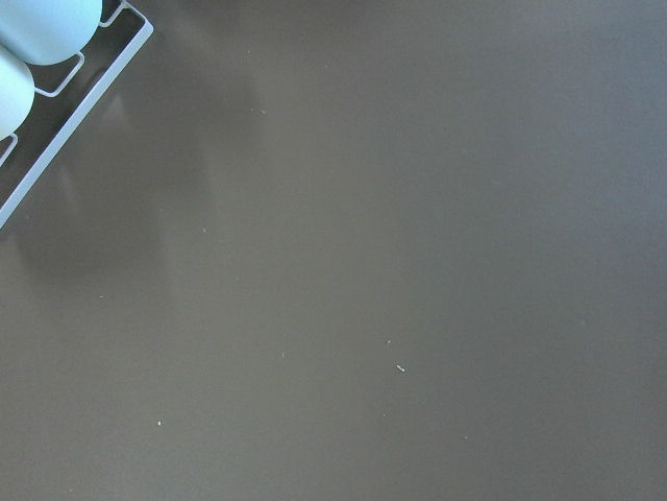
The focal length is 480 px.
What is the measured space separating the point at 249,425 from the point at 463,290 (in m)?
0.21

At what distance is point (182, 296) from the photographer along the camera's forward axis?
403 mm

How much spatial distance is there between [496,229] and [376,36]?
0.619 ft

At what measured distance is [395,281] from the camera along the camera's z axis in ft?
1.32

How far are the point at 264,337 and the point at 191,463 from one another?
0.12 meters

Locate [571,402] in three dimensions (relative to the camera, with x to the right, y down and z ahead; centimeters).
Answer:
(19.7, 12.4, 40.2)

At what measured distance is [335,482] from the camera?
1.322ft

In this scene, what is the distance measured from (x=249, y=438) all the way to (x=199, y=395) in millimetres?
55

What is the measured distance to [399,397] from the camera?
15.84 inches

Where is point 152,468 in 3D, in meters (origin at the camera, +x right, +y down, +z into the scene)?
(-0.151, 0.179, 0.404)

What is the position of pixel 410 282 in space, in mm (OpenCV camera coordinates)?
(63, 24, 402)

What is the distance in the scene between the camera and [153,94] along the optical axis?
40.3cm

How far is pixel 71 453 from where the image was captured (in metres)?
0.40

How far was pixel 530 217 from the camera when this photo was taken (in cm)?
40.2

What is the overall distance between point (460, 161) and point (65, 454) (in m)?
0.41

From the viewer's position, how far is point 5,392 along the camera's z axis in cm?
40.5

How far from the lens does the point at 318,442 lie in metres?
0.40

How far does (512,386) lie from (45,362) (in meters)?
0.39
